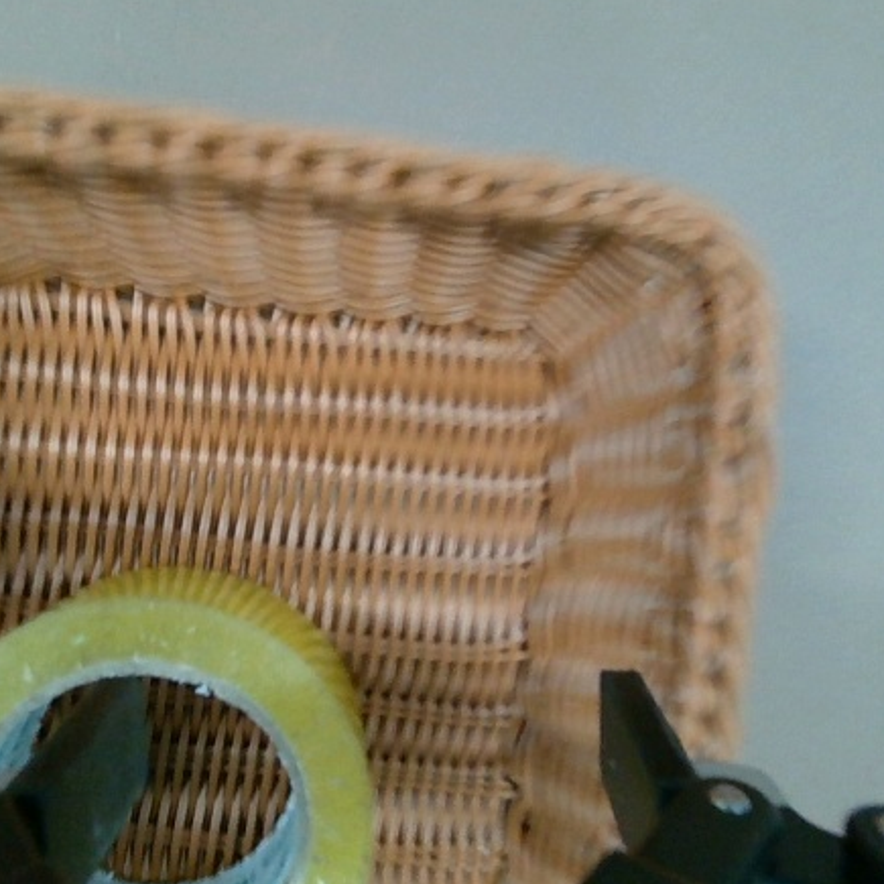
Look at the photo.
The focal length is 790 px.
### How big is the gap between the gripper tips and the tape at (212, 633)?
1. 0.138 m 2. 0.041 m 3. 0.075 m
2

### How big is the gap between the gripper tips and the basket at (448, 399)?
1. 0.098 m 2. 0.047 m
1

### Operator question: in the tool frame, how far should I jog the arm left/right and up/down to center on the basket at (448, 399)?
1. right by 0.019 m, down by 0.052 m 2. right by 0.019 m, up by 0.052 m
2

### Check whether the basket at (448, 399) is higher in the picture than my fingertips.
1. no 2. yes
2

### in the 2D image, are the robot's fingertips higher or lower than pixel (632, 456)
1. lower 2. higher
1

